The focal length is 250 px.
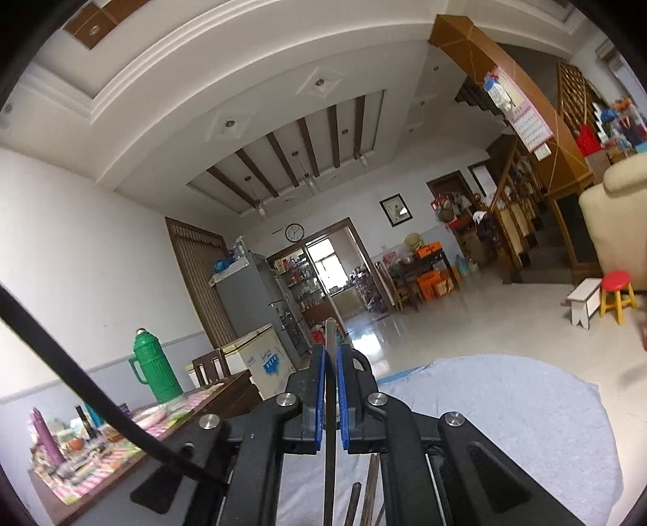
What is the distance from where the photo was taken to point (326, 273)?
4945mm

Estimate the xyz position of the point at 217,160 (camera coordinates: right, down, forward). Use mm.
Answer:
(-1185, -1339, 2244)

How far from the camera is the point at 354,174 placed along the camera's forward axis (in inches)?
176.83

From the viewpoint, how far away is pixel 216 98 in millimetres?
1388

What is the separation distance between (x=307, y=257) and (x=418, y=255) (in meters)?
2.107

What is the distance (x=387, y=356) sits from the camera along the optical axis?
8.503 feet

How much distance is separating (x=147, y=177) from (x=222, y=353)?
6.161 ft

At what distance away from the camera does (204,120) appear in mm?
1581

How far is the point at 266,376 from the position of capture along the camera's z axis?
78.02 inches

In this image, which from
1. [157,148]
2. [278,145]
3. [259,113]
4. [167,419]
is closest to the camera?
[167,419]

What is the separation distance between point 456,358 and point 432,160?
503.6 cm

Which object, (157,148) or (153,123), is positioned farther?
(157,148)

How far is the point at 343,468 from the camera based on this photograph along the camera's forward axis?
16.75 inches

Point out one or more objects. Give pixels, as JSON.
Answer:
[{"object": "black cable", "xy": [97, 401]}, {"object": "dark chopstick", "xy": [330, 409]}]

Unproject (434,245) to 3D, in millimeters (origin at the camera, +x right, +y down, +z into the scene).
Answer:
(1769, -663, 3822)

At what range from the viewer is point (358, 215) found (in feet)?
15.234

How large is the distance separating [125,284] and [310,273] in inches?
141.39

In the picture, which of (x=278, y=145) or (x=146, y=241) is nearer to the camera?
(x=146, y=241)
